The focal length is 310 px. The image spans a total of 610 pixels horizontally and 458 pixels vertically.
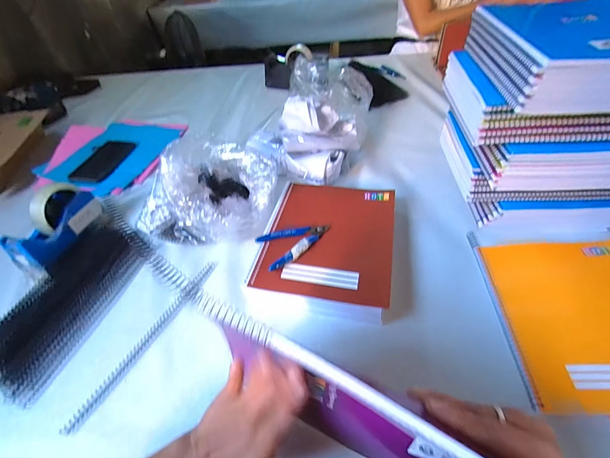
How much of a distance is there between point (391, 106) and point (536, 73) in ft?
1.977

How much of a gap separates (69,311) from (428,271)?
0.562m

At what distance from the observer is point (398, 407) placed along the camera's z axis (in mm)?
196

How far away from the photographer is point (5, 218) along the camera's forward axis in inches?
28.12

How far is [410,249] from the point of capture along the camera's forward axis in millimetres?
524

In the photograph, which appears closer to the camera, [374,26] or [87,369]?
[87,369]

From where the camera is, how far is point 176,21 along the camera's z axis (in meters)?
1.468

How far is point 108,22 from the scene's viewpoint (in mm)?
1685

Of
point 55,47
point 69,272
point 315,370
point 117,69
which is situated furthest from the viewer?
point 117,69

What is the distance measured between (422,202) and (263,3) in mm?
2039

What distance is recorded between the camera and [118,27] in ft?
5.820

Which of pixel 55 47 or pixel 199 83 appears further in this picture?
pixel 55 47

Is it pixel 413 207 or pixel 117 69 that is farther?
pixel 117 69

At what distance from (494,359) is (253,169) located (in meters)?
0.467

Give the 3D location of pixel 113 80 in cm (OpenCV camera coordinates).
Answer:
(-71.8, -55.6, 116.7)

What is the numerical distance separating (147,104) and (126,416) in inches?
37.64

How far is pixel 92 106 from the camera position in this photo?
1022 mm

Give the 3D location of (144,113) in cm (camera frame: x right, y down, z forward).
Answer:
(-49.9, -35.9, 96.8)

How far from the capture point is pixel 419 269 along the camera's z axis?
1.627ft

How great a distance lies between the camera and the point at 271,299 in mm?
450

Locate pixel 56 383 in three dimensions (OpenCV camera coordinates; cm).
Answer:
(-33.3, 20.7, 41.7)

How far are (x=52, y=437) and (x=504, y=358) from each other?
0.564m

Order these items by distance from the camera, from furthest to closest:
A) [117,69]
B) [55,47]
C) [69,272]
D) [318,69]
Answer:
[117,69]
[55,47]
[318,69]
[69,272]
